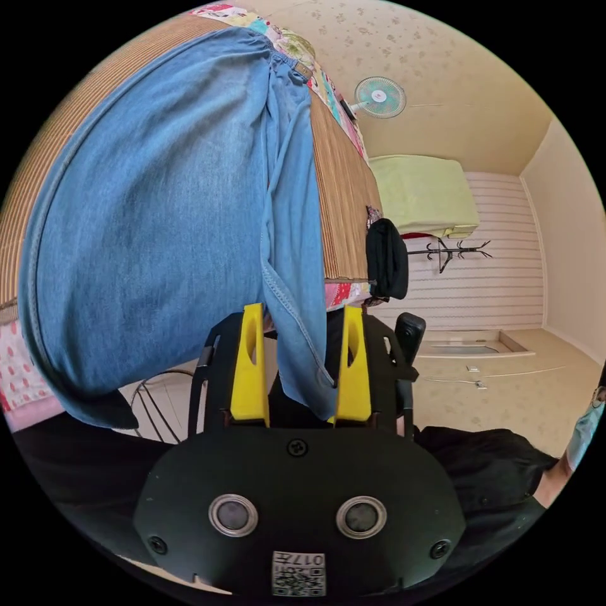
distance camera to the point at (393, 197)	152.8 centimeters
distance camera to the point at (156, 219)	9.8 centimeters
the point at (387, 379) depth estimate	7.4 centimeters
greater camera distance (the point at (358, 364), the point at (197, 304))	the point at (197, 304)
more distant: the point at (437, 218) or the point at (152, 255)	the point at (437, 218)
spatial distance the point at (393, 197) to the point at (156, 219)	208.5 centimeters
